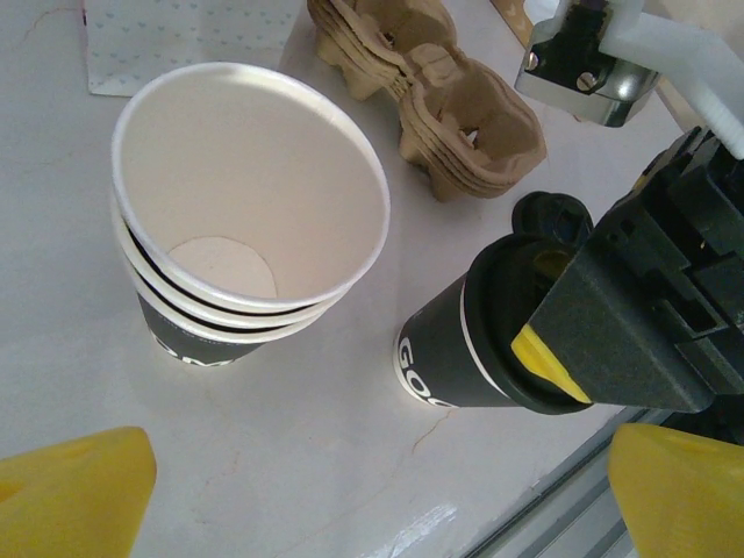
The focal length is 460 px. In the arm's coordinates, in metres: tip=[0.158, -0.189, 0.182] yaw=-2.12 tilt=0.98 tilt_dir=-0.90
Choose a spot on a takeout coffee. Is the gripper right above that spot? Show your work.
Takeout coffee: at (456, 349)
Spot straight below the gripper: (231, 478)
Error right in the image ≈ 0.086 m
Error up in the image ≈ 0.056 m
Image right, in the arm's axes = (cos(yaw), sin(yaw)) = (cos(-2.12), sin(-2.12)) = (-0.522, -0.853)
Image up, in the arm's axes = (-sin(yaw), cos(yaw)) = (0.853, -0.522)
Move = error right × image right + error up × image up = 0.086 × (-0.522, -0.853) + 0.056 × (0.853, -0.522) = (0.003, -0.103) m
Target = tip + move = (0.158, -0.189) + (0.003, -0.103) = (0.161, -0.292) m
Length of the move = √(0.003² + (-0.103)²) = 0.103 m
Lined up (within 0.02 m)? 0.103 ≥ 0.02, so no
